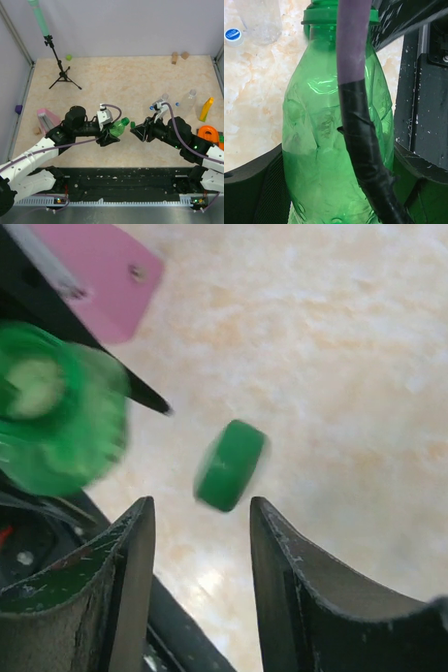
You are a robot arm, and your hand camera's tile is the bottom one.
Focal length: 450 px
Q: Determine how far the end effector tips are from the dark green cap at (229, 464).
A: 1.8cm
